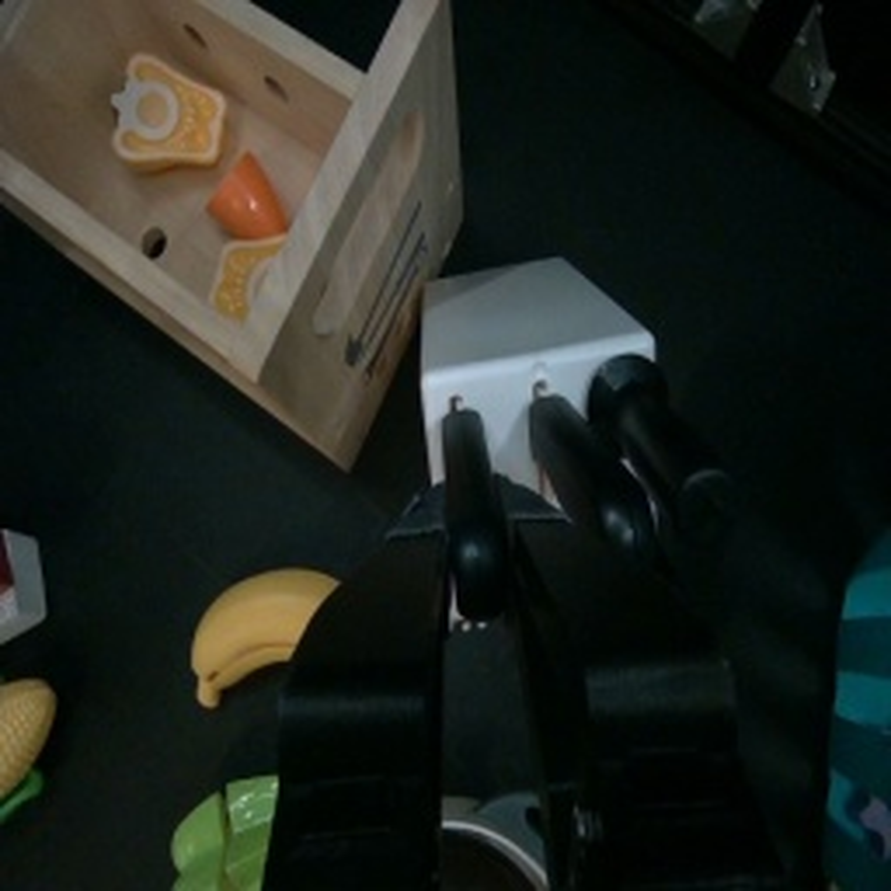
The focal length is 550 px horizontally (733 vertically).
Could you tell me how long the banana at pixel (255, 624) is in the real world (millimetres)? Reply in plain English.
The span of the banana at pixel (255, 624) along its longest direction is 72 mm.
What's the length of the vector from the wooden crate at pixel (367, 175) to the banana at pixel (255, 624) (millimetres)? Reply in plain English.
In the real scene, the wooden crate at pixel (367, 175) and the banana at pixel (255, 624) are separated by 159 mm, point to point.
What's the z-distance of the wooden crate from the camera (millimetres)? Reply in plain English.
Seen from the camera, the wooden crate lies at a depth of 185 mm.
